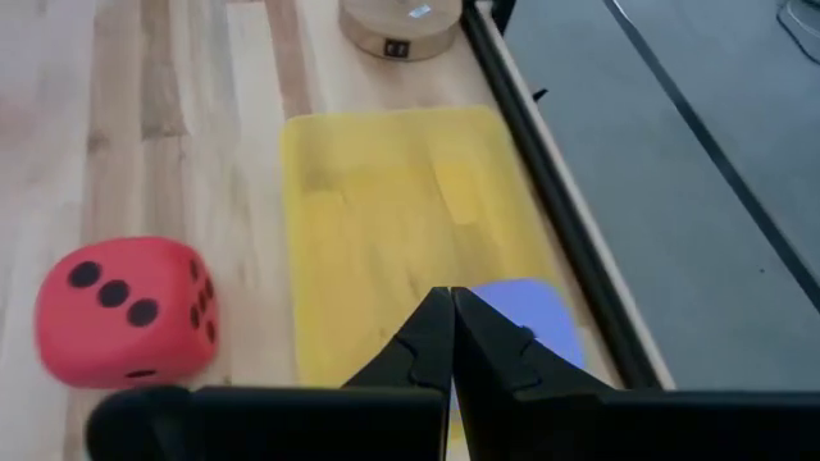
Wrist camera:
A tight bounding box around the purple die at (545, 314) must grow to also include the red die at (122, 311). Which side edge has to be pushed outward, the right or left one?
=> Left
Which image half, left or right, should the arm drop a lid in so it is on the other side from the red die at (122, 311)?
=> Right
